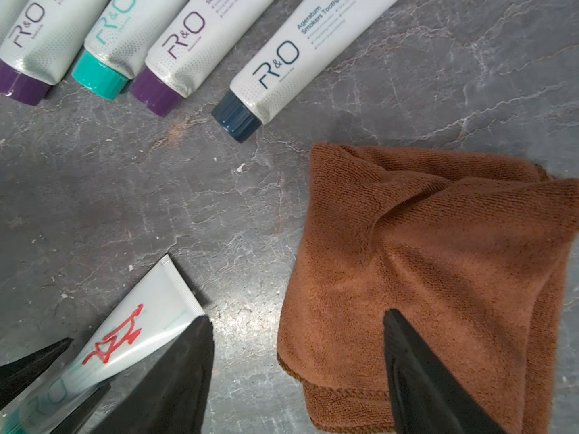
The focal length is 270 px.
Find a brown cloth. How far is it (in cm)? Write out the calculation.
Pixel: (438, 244)
Endpoints: (292, 271), (559, 319)
Apparent span = √((559 - 292)² + (319 - 271)²) = 271 px
True span ≈ 16.3 cm
Depth = focal length · true span / apparent span = 270 · 16.3 / 271 = 16.2 cm
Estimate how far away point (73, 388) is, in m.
0.206
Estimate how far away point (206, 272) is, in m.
0.200
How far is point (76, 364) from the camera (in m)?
0.209
